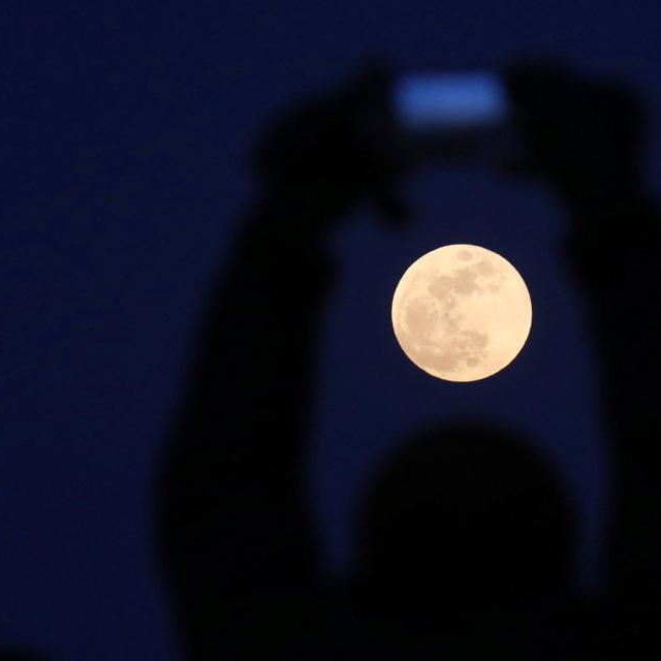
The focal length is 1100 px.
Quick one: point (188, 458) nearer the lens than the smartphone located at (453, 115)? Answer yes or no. yes
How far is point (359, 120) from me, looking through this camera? ~866 millimeters
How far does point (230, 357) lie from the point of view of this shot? ~805 millimeters
